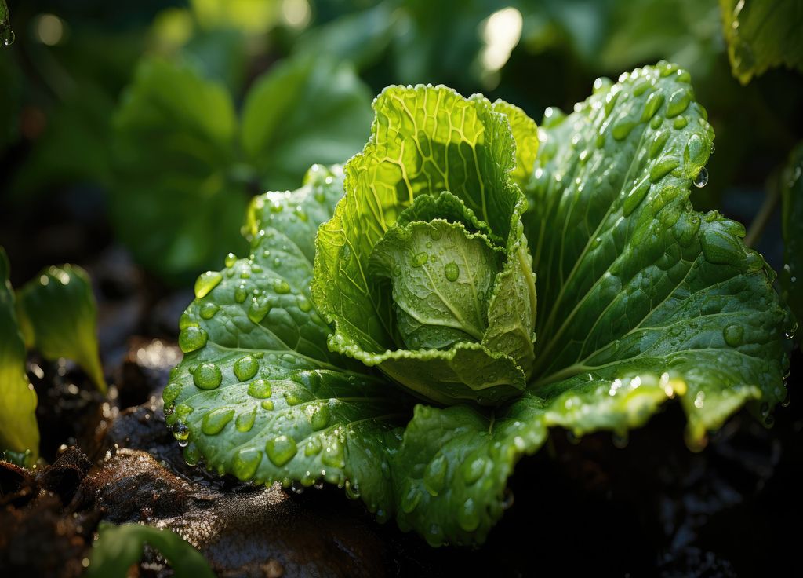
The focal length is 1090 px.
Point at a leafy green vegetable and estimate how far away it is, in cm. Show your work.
Position in the image: (376, 294)
Edges: (165, 400), (738, 227)
Size in pixels = √((738 − 165)² + (400 − 227)²) = 599 px
Real size ≈ 25.4 cm
Depth = focal length × real size / size in pixels = 1090 × 25.4 / 599 = 46.2 cm
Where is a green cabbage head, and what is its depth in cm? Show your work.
Position in the image: (435, 247)
Edges: (430, 86), (435, 402)
Size in pixels = √((435 − 430)² + (402 − 86)²) = 316 px
Real size ≈ 13.5 cm
Depth = focal length × real size / size in pixels = 1090 × 13.5 / 316 = 46.6 cm
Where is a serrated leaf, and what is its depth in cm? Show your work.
Position in the image: (62, 318)
Edges: (41, 272), (102, 393)
Size in pixels = √((102 − 41)² + (393 − 272)²) = 136 px
Real size ≈ 6.9 cm
Depth = focal length × real size / size in pixels = 1090 × 6.9 / 136 = 55.3 cm
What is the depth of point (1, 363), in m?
0.496
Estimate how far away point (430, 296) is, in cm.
45.3
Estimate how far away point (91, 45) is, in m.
0.919
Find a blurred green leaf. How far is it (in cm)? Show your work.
Position in the image: (176, 170)
Edges: (170, 63), (181, 278)
Size in pixels = √((181 − 170)² + (278 − 63)²) = 215 px
Real size ≈ 15.2 cm
Depth = focal length × real size / size in pixels = 1090 × 15.2 / 215 = 77.1 cm
